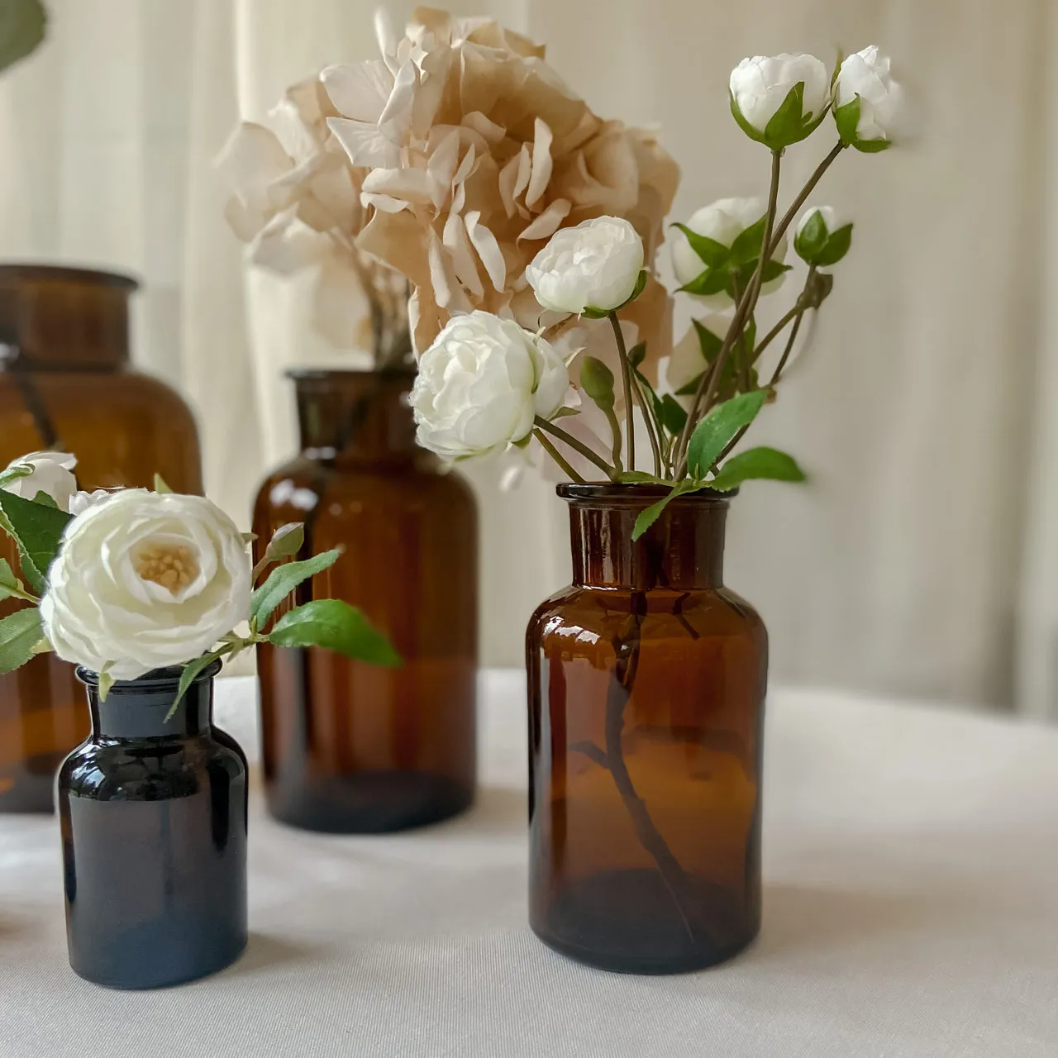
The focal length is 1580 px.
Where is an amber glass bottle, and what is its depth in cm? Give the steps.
Pixel: (645, 743)
Endpoints: (645, 489), (645, 971)
Span in the image = 971 - 489 = 482 px
Physical span ≈ 13.4 cm
Depth = focal length * physical span / span in the image = 1580 * 13.4 / 482 = 43.9 cm
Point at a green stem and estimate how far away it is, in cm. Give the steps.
Pixel: (736, 321)
Endpoints: (676, 477), (781, 154)
Span in the image = sqrt((781 - 676)^2 + (477 - 154)^2) = 340 px
Physical span ≈ 9.3 cm
Depth = focal length * physical span / span in the image = 1580 * 9.3 / 340 = 43.2 cm
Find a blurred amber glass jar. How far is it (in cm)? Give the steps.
Pixel: (400, 589)
Endpoints: (369, 374), (374, 831)
Span in the image = sqrt((374 - 369)^2 + (831 - 374)^2) = 457 px
Physical span ≈ 16.1 cm
Depth = focal length * physical span / span in the image = 1580 * 16.1 / 457 = 55.7 cm
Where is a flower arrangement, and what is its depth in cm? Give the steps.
Pixel: (609, 283)
Endpoints: (445, 457), (902, 97)
Span in the image = sqrt((902 - 445)^2 + (457 - 97)^2) = 582 px
Physical span ≈ 15.3 cm
Depth = focal length * physical span / span in the image = 1580 * 15.3 / 582 = 41.5 cm
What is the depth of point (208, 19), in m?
0.647
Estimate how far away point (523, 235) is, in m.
0.446
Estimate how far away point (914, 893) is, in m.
0.493
